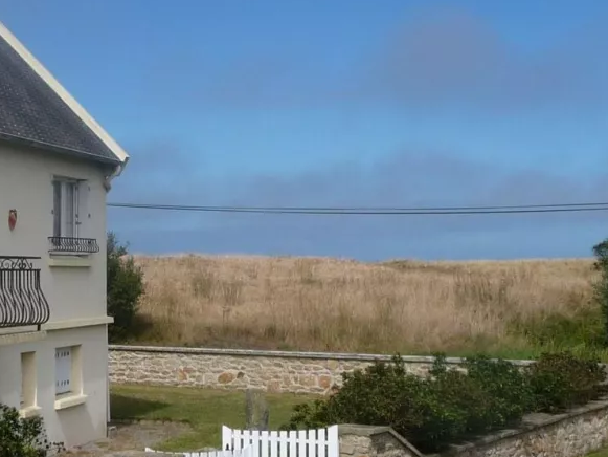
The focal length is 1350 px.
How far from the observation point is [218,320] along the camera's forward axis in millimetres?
40983

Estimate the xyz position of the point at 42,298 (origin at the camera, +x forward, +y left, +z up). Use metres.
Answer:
(20.05, 3.91, -1.06)

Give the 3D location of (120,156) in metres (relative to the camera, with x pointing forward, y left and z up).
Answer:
(23.94, 3.26, 1.27)

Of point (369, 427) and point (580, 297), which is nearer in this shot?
point (369, 427)

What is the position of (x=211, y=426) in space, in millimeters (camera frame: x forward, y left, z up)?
(25791, 1757, -3716)

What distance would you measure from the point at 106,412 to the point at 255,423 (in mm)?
7038

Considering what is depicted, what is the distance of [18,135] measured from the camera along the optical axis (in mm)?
19541

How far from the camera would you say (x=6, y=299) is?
19.0 meters

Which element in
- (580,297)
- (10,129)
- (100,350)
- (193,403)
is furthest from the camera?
(580,297)

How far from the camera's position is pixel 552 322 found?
44729 millimetres

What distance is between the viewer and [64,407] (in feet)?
70.5

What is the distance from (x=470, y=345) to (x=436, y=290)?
505 cm

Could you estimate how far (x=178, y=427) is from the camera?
1011 inches

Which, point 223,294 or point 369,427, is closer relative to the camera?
point 369,427

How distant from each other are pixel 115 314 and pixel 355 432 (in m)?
24.9

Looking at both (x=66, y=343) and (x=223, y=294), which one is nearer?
(x=66, y=343)

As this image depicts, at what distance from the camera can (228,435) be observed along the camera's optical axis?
15398mm

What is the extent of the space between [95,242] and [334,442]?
9.04 meters

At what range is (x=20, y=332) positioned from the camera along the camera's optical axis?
61.2 feet

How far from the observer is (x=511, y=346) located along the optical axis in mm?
40988

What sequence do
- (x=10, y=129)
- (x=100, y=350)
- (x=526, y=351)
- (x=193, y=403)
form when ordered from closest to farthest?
1. (x=10, y=129)
2. (x=100, y=350)
3. (x=193, y=403)
4. (x=526, y=351)

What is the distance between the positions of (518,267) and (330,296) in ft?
78.7

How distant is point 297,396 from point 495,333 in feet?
37.7
